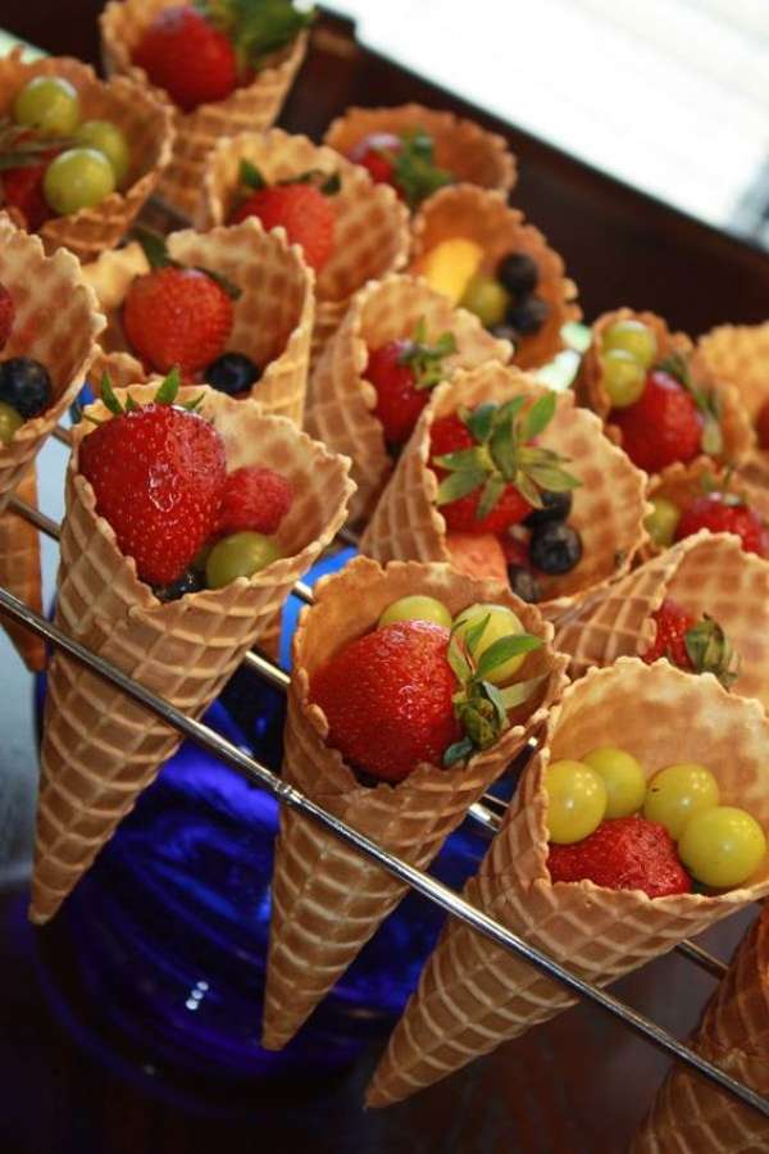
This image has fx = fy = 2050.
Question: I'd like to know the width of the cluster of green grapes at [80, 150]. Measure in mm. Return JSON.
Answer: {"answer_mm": 27}

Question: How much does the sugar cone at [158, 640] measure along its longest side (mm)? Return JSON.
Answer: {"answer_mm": 130}

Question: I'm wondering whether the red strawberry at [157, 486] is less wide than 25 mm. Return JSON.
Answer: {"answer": false}

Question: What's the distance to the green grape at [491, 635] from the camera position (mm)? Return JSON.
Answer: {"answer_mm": 484}

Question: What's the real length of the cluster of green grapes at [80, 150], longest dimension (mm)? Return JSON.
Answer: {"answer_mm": 42}

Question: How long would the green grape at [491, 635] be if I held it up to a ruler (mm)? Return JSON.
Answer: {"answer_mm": 19}

